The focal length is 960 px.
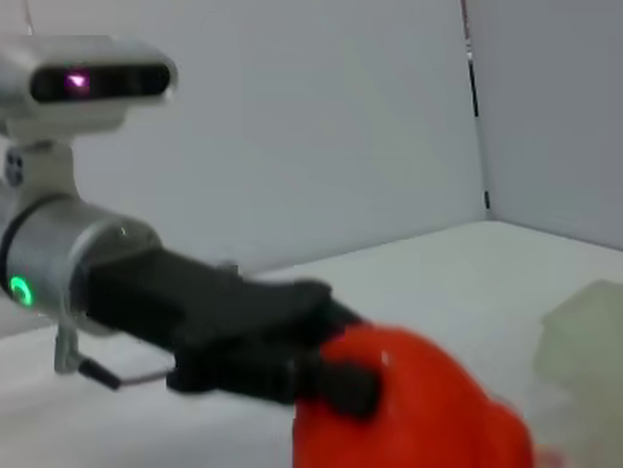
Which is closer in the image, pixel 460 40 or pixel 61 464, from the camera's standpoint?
pixel 61 464

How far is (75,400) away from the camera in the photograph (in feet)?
2.14

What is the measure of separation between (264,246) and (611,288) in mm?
445

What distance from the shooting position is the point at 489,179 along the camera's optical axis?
0.96 m

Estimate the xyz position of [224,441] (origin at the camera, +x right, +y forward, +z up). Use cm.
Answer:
(-4.8, 54.7, -11.6)

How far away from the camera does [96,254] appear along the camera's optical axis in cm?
42.7

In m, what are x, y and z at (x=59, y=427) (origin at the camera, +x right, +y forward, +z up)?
(-0.154, 0.609, -0.119)

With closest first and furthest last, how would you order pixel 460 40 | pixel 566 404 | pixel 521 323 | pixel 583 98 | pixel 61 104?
pixel 61 104 → pixel 566 404 → pixel 521 323 → pixel 583 98 → pixel 460 40

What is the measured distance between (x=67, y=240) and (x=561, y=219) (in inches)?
21.36

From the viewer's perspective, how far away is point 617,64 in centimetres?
73.2

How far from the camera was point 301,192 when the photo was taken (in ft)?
3.00

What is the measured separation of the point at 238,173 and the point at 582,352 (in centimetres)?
47.3

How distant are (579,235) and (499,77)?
0.557ft

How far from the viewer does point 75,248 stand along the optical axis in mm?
425

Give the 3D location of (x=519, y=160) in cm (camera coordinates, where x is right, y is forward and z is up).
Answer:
(19.5, 89.8, 6.9)

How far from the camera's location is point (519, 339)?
62.9 cm

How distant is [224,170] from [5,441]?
353mm

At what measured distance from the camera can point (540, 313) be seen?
0.67 metres

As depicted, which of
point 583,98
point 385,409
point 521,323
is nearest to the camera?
point 385,409

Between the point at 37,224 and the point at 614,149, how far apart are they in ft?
1.61

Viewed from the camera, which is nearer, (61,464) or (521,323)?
(61,464)

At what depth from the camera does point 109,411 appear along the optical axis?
2.034 feet

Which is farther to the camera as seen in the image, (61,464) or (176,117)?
(176,117)
